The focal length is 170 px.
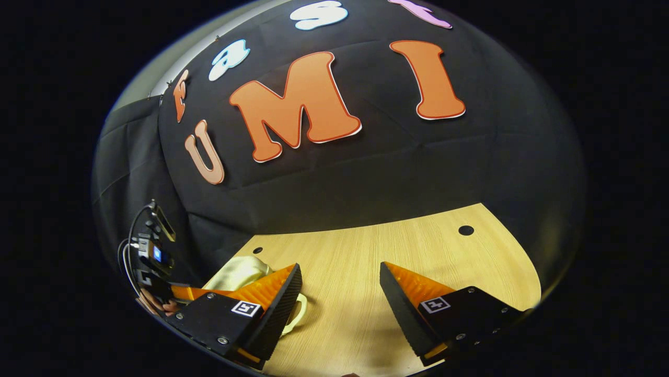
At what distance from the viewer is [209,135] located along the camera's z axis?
463 mm

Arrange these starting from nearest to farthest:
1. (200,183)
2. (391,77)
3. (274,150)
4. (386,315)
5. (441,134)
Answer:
(386,315)
(391,77)
(441,134)
(274,150)
(200,183)

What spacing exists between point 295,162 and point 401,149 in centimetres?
30.0

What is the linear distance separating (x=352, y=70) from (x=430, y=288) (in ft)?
1.547

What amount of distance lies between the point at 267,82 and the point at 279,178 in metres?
0.346

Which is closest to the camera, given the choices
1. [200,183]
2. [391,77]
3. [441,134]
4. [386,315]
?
[386,315]

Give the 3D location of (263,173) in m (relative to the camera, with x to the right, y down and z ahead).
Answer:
(-0.243, -0.077, 0.517)

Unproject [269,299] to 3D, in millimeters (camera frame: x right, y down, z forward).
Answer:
(-44, 79, 84)

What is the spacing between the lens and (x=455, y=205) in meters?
0.486

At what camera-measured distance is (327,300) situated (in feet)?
1.153

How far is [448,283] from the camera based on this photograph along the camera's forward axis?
277 mm

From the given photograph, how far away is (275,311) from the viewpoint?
7.5 cm

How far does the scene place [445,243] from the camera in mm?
398

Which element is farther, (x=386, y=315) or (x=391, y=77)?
(x=391, y=77)

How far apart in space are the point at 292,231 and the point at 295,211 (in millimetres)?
131

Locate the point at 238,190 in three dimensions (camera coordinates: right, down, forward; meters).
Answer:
(-0.383, -0.014, 0.580)

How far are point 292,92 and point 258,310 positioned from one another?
0.475 m

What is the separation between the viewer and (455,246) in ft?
1.212

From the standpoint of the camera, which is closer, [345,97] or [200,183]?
[345,97]

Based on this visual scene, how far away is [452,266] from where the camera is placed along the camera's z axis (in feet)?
1.032

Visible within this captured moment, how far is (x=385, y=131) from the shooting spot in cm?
38.6

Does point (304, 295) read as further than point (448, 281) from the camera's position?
Yes

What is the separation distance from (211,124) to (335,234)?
2.176 feet
